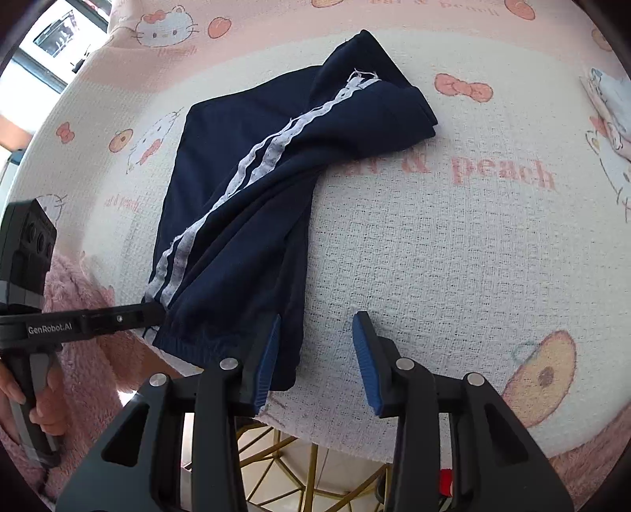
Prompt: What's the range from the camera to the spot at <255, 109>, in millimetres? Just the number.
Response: 186

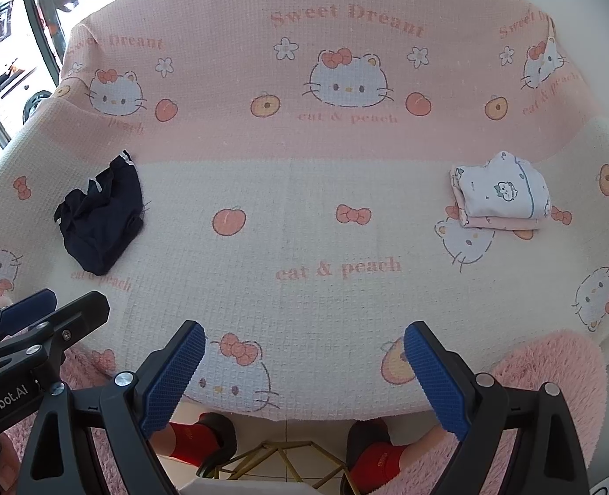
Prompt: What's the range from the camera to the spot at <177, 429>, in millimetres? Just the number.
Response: 402

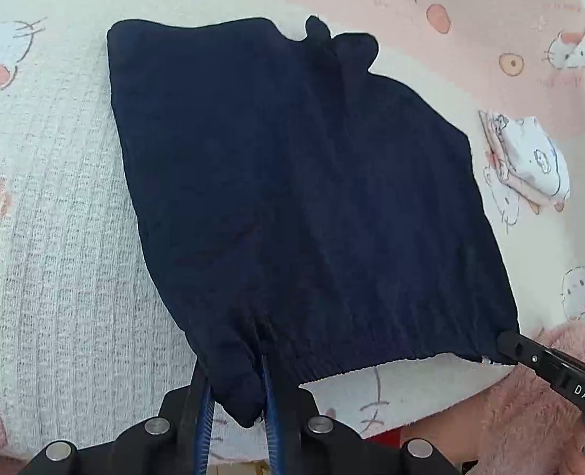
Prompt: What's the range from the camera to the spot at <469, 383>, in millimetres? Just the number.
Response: 253

